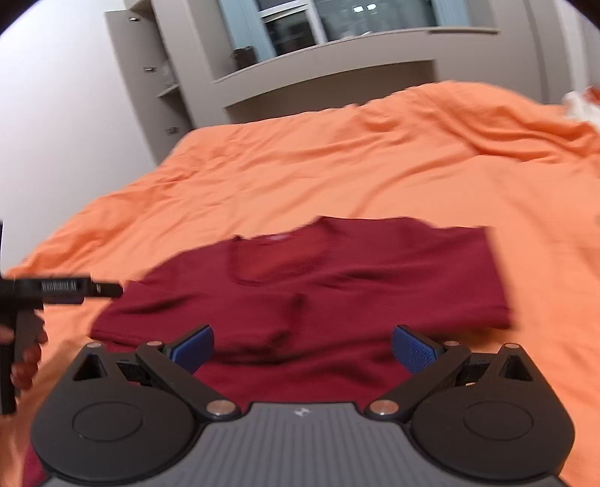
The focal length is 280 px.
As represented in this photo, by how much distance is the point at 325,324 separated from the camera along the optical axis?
255 millimetres

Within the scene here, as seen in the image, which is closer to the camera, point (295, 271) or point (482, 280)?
point (482, 280)

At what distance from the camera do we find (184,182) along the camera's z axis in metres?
0.910

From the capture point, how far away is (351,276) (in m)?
0.296

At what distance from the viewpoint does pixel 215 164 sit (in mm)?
1010

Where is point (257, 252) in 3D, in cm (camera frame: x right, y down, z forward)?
(-6.9, -1.1, 42.2)

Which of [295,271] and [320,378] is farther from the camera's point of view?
[295,271]

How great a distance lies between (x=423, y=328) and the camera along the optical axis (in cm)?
20.3

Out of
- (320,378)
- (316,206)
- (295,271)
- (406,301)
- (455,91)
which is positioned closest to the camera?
(320,378)

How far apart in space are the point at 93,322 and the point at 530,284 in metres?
0.588

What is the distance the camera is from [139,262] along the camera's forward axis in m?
0.518

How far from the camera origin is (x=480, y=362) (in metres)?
0.074

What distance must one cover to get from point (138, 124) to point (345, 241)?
196.1cm

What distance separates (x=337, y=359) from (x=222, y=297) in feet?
0.664

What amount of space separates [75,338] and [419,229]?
548 mm

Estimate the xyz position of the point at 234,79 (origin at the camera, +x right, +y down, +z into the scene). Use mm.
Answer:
(-449, -1180, 1495)

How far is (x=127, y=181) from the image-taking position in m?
1.554

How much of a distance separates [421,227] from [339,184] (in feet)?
0.898

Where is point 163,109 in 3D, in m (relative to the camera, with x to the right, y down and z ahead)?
(-1.088, -1.172, 1.740)

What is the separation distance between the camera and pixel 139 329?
12.98 inches

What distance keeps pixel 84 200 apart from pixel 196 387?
5.882 feet

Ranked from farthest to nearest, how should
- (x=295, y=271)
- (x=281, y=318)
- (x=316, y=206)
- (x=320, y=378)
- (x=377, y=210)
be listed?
(x=316, y=206), (x=377, y=210), (x=295, y=271), (x=281, y=318), (x=320, y=378)

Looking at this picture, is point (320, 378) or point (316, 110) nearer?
point (320, 378)
